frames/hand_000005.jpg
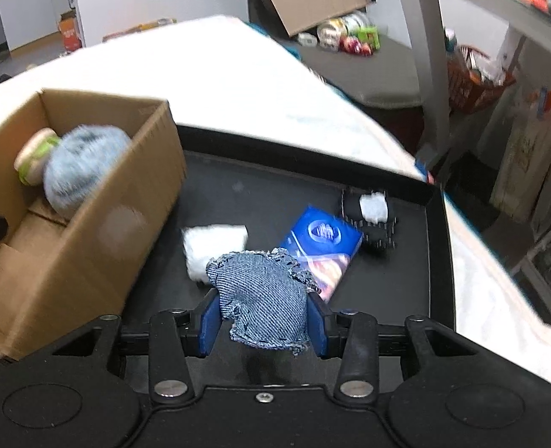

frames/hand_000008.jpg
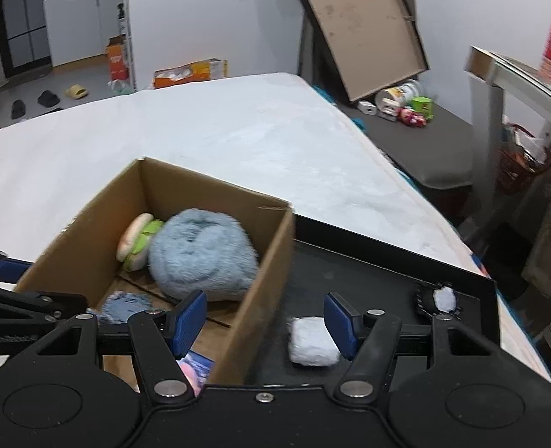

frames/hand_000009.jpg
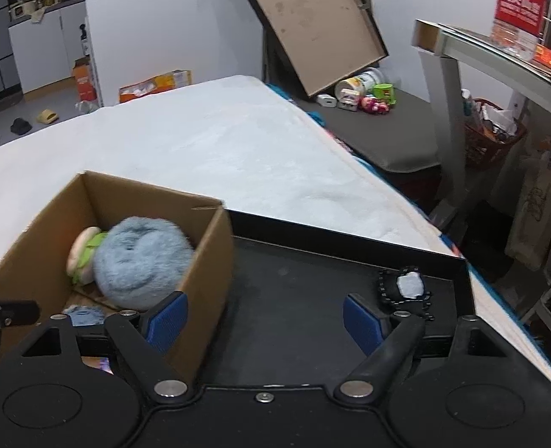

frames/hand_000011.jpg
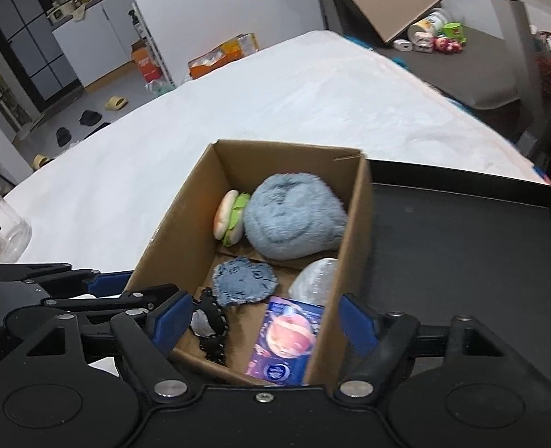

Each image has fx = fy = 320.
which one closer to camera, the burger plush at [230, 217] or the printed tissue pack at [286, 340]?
The printed tissue pack.
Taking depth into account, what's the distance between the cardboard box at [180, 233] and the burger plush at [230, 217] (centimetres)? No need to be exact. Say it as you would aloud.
Five centimetres.
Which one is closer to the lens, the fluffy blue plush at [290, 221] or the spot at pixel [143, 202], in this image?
The fluffy blue plush at [290, 221].
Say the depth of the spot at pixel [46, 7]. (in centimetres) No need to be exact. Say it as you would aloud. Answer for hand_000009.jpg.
One hundred fifty-seven centimetres.
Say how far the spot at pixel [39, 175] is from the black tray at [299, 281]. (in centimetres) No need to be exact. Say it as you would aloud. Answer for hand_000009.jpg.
Forty-seven centimetres.
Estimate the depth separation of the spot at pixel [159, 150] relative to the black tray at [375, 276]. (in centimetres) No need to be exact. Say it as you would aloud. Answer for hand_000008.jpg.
Fourteen centimetres.
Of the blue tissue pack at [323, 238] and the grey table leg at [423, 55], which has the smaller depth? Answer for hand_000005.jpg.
The blue tissue pack.
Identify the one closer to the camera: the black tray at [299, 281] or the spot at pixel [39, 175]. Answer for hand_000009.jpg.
The black tray at [299, 281].
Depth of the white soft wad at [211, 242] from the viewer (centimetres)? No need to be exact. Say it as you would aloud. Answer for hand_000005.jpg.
Twenty-two centimetres.
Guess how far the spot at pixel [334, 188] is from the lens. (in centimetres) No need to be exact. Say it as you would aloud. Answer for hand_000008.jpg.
Forty-two centimetres.
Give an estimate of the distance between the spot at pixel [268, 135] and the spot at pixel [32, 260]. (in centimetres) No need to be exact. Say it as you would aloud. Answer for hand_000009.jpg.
Forty centimetres.
